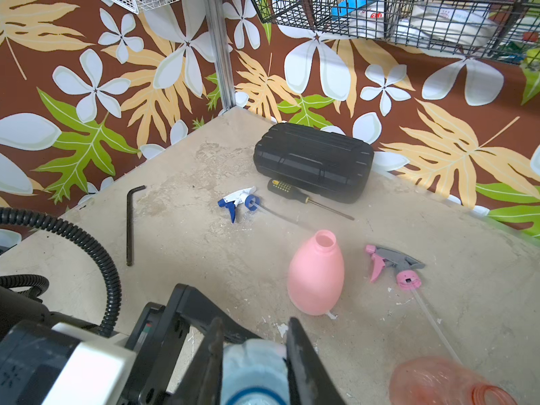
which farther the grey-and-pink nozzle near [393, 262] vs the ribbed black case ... the ribbed black case
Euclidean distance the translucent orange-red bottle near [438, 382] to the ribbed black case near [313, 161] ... 36 centimeters
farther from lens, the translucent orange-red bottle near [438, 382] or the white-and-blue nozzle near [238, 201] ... the white-and-blue nozzle
